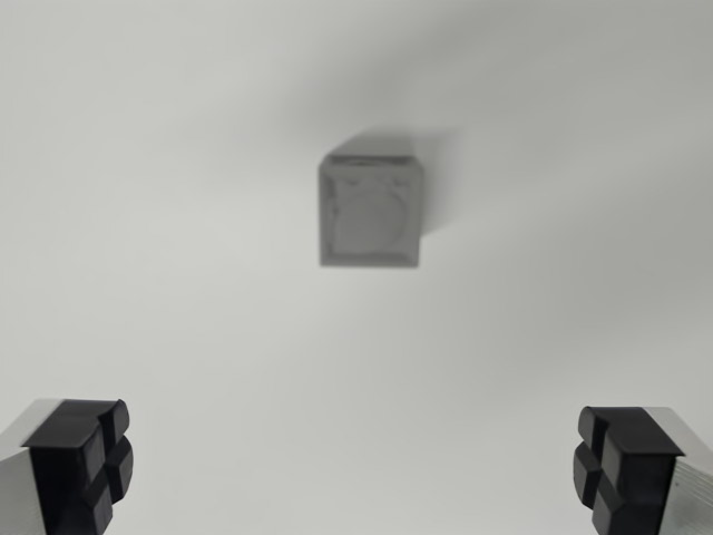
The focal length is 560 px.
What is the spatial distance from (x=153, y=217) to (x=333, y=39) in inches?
6.02

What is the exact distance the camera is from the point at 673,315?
1.191 ft

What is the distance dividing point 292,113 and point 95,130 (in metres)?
0.117

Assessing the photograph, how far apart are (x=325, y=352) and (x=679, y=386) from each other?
0.236m

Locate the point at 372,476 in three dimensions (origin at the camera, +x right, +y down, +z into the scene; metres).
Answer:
(0.006, 0.148, 0.405)

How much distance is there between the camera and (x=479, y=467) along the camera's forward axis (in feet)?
1.313

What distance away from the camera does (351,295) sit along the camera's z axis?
0.363 m

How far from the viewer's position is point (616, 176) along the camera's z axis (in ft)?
1.107

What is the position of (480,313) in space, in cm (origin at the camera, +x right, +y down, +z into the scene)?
(7.5, 2.9, 36.5)

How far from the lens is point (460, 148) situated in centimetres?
33.4

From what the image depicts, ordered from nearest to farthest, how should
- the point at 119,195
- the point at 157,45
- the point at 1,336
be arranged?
1. the point at 157,45
2. the point at 119,195
3. the point at 1,336

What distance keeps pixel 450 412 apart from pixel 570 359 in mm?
88

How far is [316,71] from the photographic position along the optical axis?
32.3 cm

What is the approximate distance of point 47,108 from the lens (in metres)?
0.332

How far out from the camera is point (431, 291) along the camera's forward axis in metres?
0.361

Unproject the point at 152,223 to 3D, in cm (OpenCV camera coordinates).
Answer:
(-13.2, -2.8, 35.2)

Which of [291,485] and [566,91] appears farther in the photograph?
[291,485]

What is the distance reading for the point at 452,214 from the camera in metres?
0.346

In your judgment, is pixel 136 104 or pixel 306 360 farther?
pixel 306 360

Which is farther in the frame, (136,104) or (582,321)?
(582,321)

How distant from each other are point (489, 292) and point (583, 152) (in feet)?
0.330

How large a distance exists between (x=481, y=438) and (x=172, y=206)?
0.845 ft

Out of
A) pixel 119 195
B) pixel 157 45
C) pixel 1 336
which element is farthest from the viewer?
pixel 1 336
